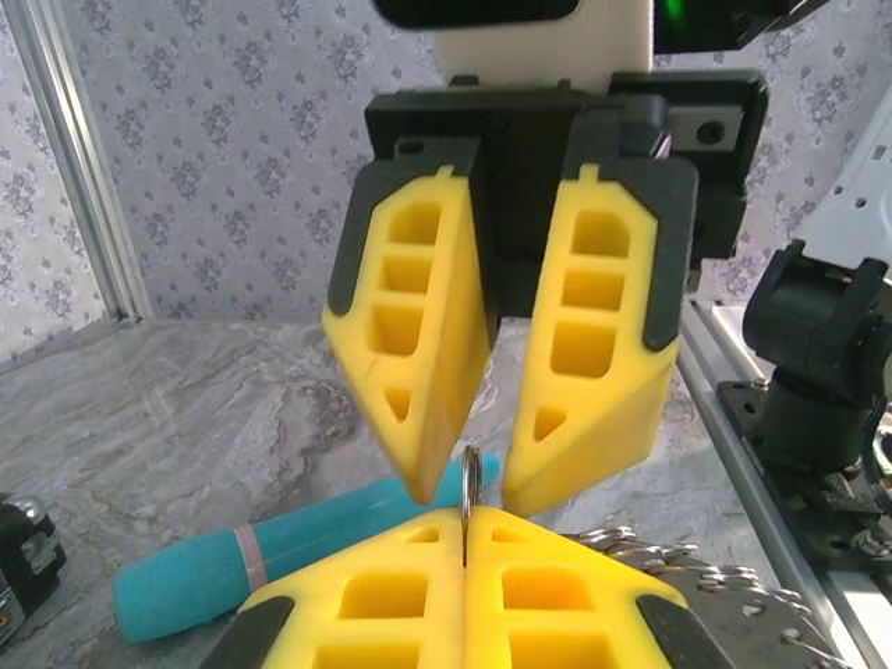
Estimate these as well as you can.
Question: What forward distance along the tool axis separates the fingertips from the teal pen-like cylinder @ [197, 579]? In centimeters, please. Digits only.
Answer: 12.8

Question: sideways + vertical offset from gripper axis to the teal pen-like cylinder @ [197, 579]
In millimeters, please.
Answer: left: 135, then down: 162

